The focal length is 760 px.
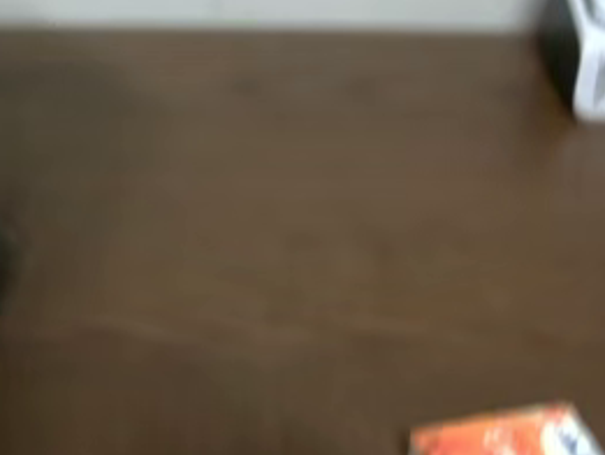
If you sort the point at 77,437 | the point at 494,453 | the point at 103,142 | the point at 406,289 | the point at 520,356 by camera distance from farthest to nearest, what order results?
the point at 103,142 → the point at 406,289 → the point at 520,356 → the point at 77,437 → the point at 494,453

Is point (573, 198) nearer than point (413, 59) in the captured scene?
Yes

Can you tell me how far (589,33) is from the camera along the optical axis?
0.512m

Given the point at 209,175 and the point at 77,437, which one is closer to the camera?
the point at 77,437

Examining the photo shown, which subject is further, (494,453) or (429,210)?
(429,210)

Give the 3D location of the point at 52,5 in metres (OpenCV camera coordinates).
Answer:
(-0.213, -0.188, 0.623)

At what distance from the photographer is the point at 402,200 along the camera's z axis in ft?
1.530

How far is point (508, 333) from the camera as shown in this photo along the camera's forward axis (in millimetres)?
388

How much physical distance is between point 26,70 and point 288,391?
0.362 meters

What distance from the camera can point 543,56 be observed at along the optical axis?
0.613 metres

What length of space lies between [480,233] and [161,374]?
204 millimetres

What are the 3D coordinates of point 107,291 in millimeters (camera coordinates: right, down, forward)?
(-104, 34, 398)

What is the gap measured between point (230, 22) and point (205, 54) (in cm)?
5.4

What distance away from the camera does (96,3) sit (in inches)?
24.52

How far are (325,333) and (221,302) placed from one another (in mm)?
57

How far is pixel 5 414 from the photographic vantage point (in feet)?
1.106

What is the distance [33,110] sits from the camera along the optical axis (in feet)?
1.749

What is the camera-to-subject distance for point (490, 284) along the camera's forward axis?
1.357ft

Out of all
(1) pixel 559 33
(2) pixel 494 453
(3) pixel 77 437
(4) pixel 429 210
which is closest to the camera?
(2) pixel 494 453

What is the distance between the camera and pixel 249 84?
1.860 feet

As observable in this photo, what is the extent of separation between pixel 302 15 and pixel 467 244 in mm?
289

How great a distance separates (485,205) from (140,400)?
24.0 cm

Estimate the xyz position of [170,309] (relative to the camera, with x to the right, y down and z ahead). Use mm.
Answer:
(-69, 43, 390)
